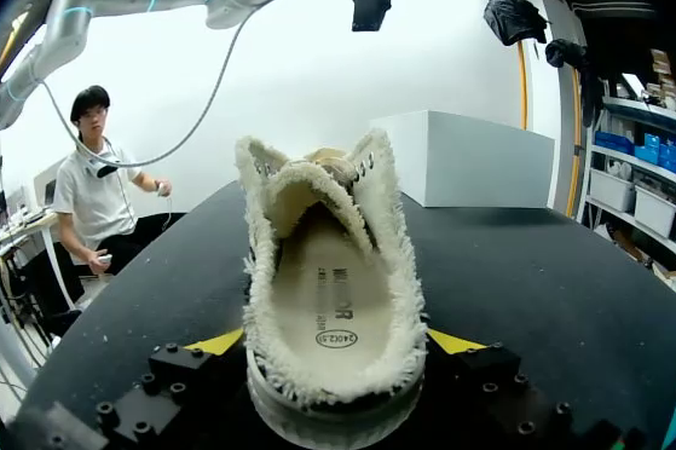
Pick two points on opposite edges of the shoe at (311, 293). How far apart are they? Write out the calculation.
Actual size ≈ 6.3 cm
Edges: (249, 297), (420, 287)
Size in the image = √((420 − 249)² + (297 − 287)²) = 171 px
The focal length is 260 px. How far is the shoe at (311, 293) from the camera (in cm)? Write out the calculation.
Depth = focal length × actual size / size in the image = 260 × 6.3 / 171 = 9.6 cm
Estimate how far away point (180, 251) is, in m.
0.239
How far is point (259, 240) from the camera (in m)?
0.104
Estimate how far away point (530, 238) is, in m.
0.249
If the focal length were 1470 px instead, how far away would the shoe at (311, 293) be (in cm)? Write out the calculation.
Depth = focal length × actual size / size in the image = 1470 × 6.3 / 171 = 54.2 cm
